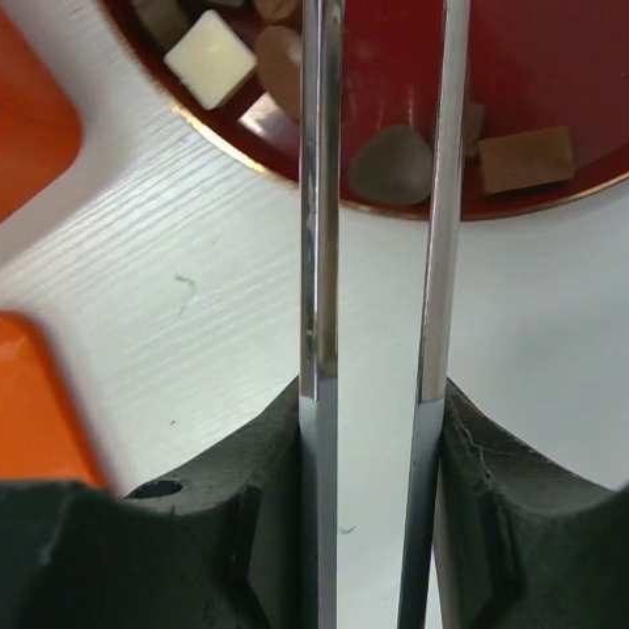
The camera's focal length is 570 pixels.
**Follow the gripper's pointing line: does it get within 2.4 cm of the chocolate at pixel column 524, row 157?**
nope

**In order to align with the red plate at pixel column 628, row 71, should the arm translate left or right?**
right

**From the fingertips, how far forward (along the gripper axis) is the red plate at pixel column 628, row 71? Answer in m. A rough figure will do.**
about 0.14 m

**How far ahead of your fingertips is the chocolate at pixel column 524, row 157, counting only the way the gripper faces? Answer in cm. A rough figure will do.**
about 11 cm

